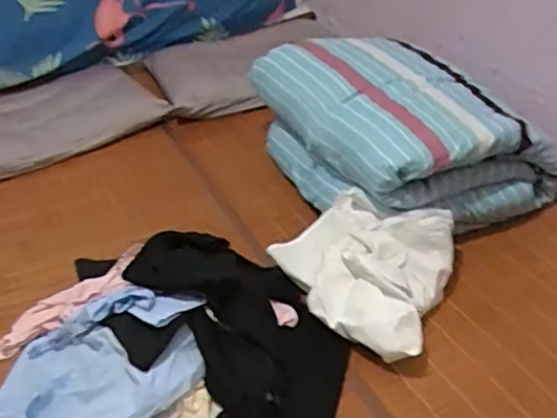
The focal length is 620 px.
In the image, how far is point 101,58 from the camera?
2193 millimetres

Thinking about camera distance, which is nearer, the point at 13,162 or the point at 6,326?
the point at 6,326

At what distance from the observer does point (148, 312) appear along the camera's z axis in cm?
102.9

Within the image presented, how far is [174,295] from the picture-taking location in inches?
41.89

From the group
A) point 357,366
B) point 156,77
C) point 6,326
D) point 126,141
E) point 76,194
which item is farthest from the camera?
point 156,77

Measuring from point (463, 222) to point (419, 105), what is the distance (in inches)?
11.02

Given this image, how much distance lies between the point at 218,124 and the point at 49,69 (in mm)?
654

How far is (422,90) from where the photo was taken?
57.29 inches

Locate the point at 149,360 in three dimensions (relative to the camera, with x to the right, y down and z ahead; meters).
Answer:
(-0.202, 0.238, 0.969)

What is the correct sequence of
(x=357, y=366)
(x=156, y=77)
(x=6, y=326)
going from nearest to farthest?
(x=357, y=366), (x=6, y=326), (x=156, y=77)

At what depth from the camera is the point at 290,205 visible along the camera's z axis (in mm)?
2056

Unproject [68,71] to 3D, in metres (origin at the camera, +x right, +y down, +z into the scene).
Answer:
(-0.727, -0.474, 2.134)

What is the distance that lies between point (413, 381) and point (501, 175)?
0.536 metres

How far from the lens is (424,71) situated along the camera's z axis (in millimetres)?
1519

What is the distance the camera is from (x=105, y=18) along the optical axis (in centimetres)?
215.3

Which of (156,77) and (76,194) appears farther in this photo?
(156,77)

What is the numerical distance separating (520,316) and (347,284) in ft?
1.182

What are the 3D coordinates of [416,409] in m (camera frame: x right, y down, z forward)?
(0.242, 0.350, 1.088)

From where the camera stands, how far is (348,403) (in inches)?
44.06

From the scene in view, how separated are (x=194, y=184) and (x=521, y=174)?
824mm

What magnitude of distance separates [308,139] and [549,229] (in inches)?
23.34

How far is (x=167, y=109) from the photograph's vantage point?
77.22 inches

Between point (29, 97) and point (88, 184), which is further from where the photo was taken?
point (29, 97)
